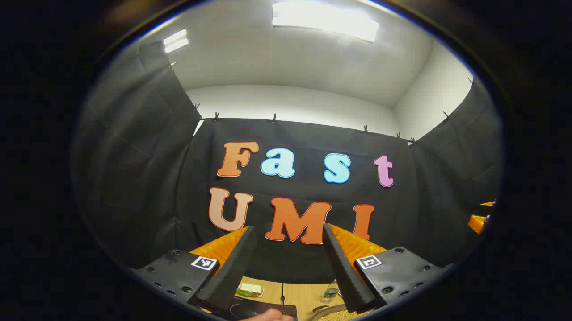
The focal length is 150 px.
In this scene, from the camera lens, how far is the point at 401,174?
685mm

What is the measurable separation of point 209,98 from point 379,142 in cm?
263.2

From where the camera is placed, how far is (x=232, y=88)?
2114 millimetres

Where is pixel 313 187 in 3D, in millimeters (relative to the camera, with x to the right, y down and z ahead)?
(153, 170, 780)

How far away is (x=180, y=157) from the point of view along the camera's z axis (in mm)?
805

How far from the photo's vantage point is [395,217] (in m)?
0.615

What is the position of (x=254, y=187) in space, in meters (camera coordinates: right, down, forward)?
(-0.180, 0.174, 0.808)

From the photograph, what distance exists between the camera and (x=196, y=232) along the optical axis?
698 millimetres

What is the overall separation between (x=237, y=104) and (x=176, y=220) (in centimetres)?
199.3

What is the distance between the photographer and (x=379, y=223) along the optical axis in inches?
25.13

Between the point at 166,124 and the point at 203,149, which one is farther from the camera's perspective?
the point at 203,149

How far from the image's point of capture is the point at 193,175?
82.1cm

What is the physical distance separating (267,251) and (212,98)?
2.623 meters

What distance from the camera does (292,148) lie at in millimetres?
894

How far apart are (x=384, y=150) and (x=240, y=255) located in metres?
1.030

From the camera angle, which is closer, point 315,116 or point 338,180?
point 338,180

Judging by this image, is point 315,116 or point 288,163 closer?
point 288,163

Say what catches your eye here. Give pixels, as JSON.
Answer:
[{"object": "dark induction cooktop", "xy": [261, 308]}, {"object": "pot", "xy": [333, 314]}]
